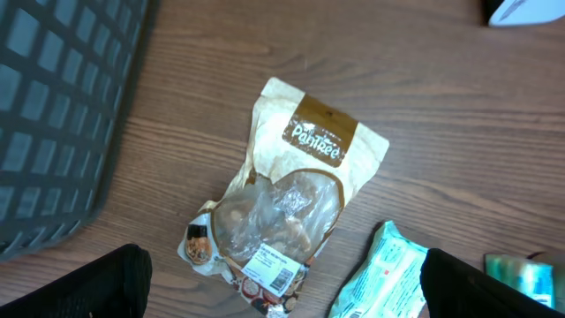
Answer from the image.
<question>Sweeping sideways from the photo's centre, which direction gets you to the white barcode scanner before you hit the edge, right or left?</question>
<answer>right</answer>
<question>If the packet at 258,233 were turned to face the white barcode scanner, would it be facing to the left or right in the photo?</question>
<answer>right</answer>
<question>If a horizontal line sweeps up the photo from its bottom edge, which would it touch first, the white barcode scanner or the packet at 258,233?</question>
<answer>the packet</answer>
